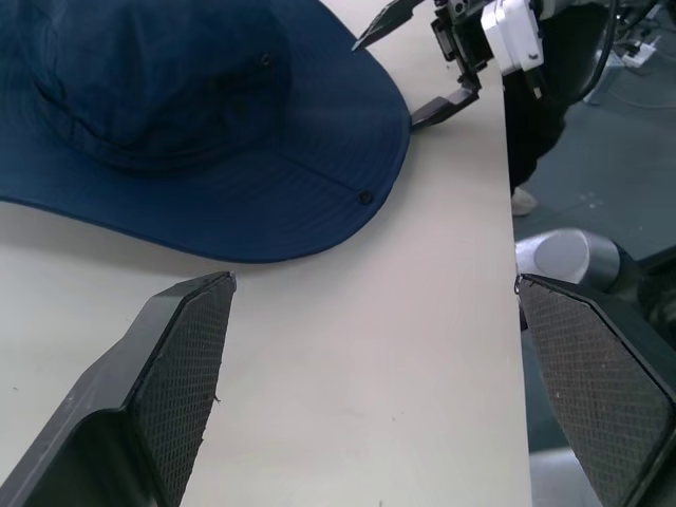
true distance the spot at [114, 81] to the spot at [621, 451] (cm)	23.0
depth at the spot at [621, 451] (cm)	6.6
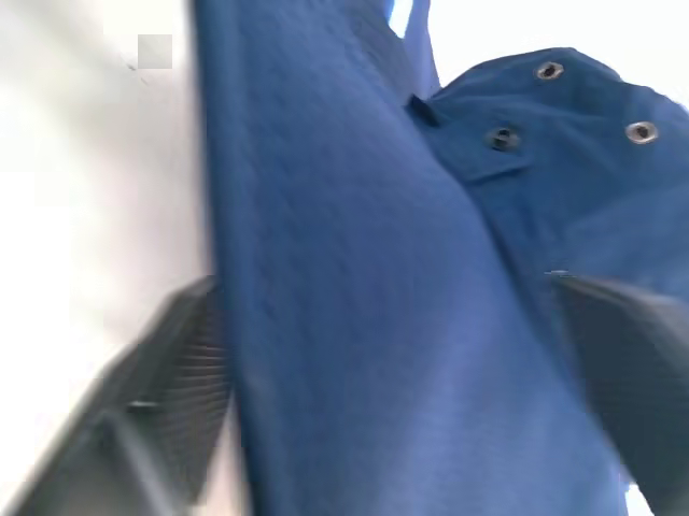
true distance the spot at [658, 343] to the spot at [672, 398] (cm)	0.8
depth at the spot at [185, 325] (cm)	7.1
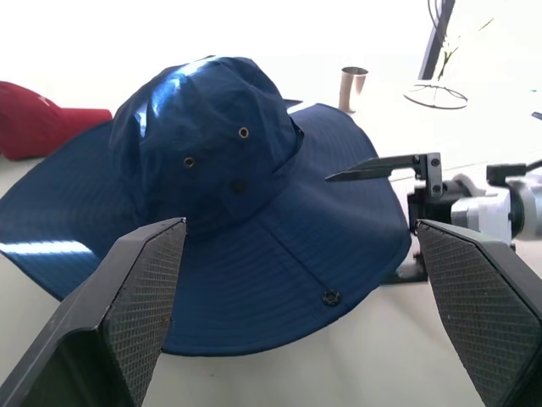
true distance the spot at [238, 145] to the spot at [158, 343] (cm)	14.6
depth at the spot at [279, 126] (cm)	22.9
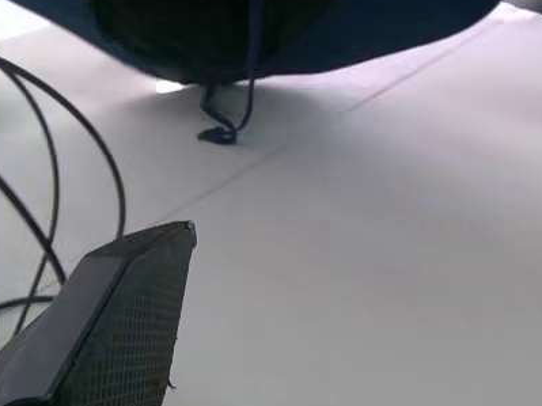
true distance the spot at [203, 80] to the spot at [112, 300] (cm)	41.5
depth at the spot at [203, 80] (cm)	46.6
